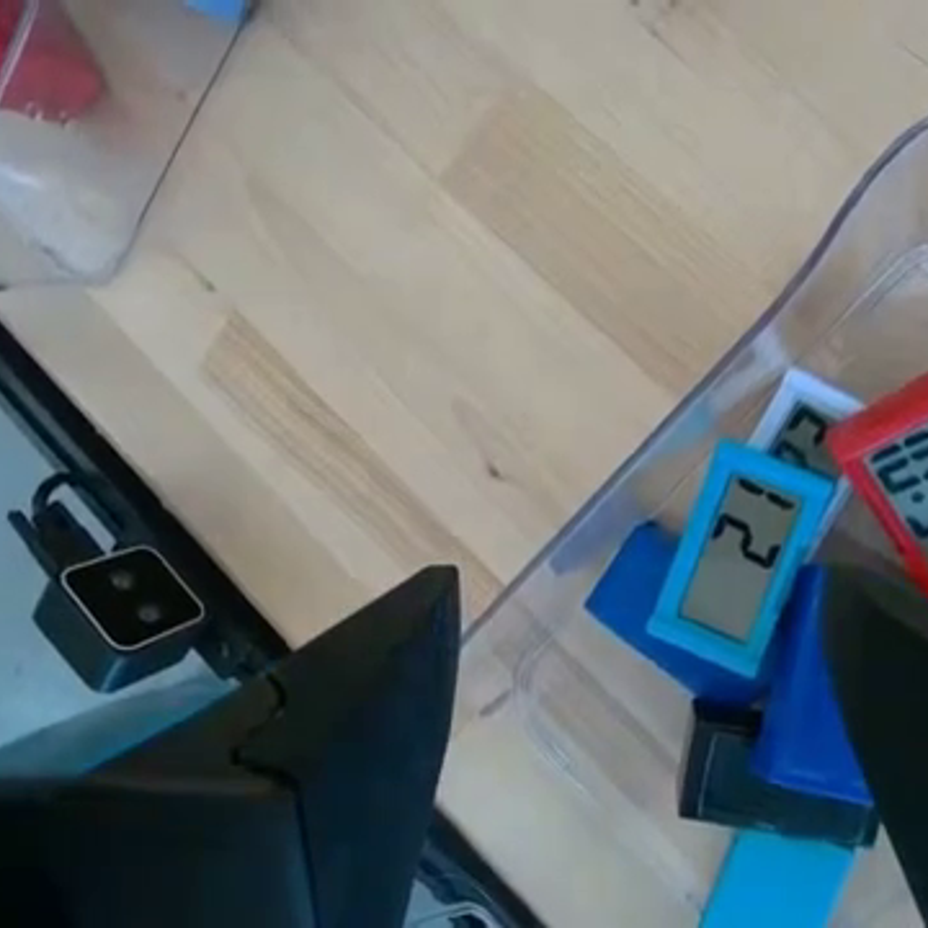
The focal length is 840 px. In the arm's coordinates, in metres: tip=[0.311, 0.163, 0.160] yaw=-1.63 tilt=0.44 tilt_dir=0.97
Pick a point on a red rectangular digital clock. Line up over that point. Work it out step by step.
Red rectangular digital clock: at (903, 447)
Going straight down, the gripper lands at: (795, 462)
Offset right in the image ≈ 0.029 m
Offset up in the image ≈ 0.006 m
Image right, in the arm's axes = (cos(yaw), sin(yaw)) = (cos(-1.63), sin(-1.63)) = (-0.059, -0.998)
Image up, in the arm's axes = (-sin(yaw), cos(yaw)) = (0.998, -0.059)
Move = offset right × image right + offset up × image up = 0.029 × (-0.059, -0.998) + 0.006 × (0.998, -0.059) = (0.004, -0.029) m
Target = tip + move = (0.311, 0.163) + (0.004, -0.029) = (0.315, 0.134) m
Length of the move = √(0.004² + (-0.029)²) = 0.029 m
Lined up before moving (within 0.02 m)? 0.029 ≥ 0.02, so no
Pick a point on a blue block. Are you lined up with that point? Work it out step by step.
Blue block: at (622, 596)
Going straight down, the gripper lands at: (795, 462)
Offset right in the image ≈ -0.055 m
Offset up in the image ≈ -0.049 m
Image right, in the arm's axes = (cos(yaw), sin(yaw)) = (cos(-1.63), sin(-1.63)) = (-0.059, -0.998)
Image up, in the arm's axes = (-sin(yaw), cos(yaw)) = (0.998, -0.059)
Move = offset right × image right + offset up × image up = -0.055 × (-0.059, -0.998) + (-0.049) × (0.998, -0.059) = (-0.046, 0.058) m
Target = tip + move = (0.311, 0.163) + (-0.046, 0.058) = (0.265, 0.221) m
Length of the move = √((-0.046)² + 0.058²) = 0.074 m
Lined up (within 0.02 m)? 0.074 ≥ 0.02, so no
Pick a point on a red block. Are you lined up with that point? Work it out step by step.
Red block: at (55, 86)
Going straight down, the gripper lands at: (795, 462)
Offset right in the image ≈ -0.239 m
Offset up in the image ≈ 0.118 m
Image right, in the arm's axes = (cos(yaw), sin(yaw)) = (cos(-1.63), sin(-1.63)) = (-0.059, -0.998)
Image up, in the arm's axes = (-sin(yaw), cos(yaw)) = (0.998, -0.059)
Move = offset right × image right + offset up × image up = -0.239 × (-0.059, -0.998) + 0.118 × (0.998, -0.059) = (0.132, 0.232) m
Target = tip + move = (0.311, 0.163) + (0.132, 0.232) = (0.443, 0.395) m
Length of the move = √(0.132² + 0.232²) = 0.267 m
Lined up (within 0.02 m)? 0.267 ≥ 0.02, so no
